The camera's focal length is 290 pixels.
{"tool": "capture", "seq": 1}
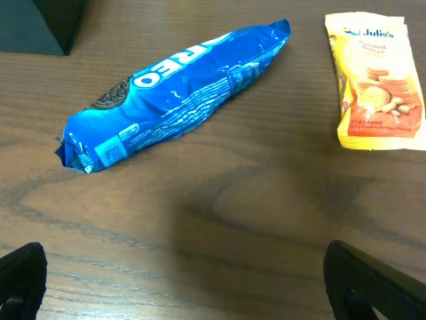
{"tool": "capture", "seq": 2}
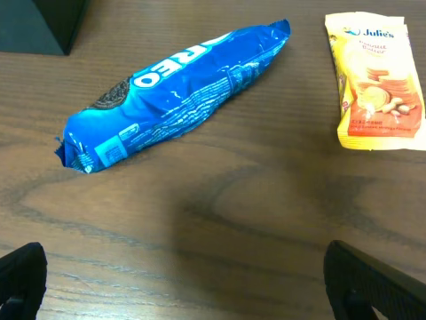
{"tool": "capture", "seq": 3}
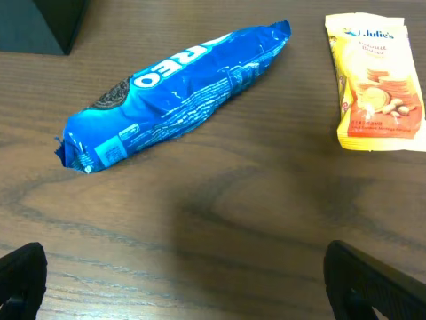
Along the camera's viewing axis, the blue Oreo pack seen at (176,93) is 19.4 cm out.
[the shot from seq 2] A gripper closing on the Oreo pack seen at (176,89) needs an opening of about 5.2 cm.
